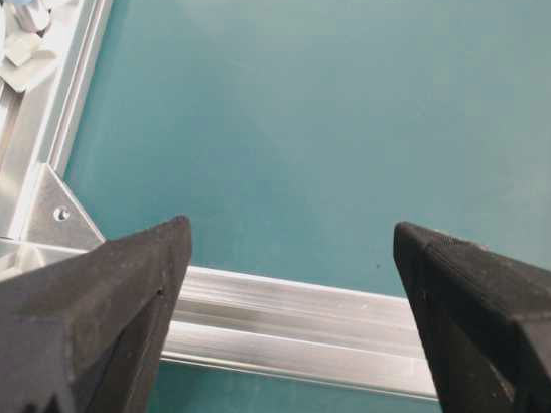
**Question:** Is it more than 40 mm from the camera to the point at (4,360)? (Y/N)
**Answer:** Y

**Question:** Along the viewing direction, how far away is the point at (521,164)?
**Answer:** The depth is 257 mm.

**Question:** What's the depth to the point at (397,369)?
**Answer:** 201 mm or so.

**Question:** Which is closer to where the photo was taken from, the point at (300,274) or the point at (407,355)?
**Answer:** The point at (407,355) is nearer.

